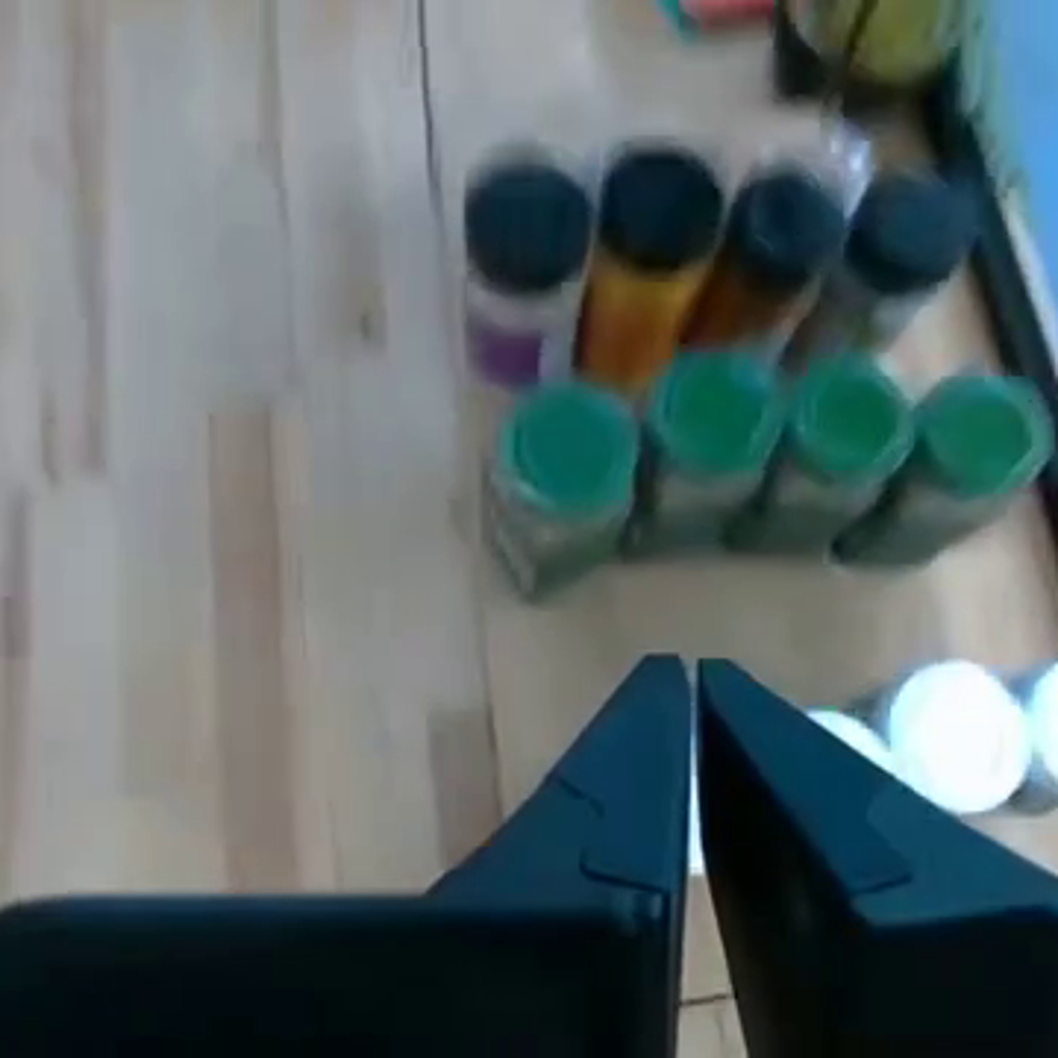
Suppose the picture is drawn on a screen starting at its top row. Which shows up first, the white lid located at x=953, y=721 or the green lid located at x=985, y=436? Answer in JSON.

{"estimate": "the green lid"}

When the green lid located at x=985, y=436 is dragged toward the photo's centre, which side of it trails, right or left? Answer in JSON.

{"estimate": "right"}

Which side edge of the frame is the green lid located at x=985, y=436 farthest from: left or right? Answer in JSON.

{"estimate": "left"}

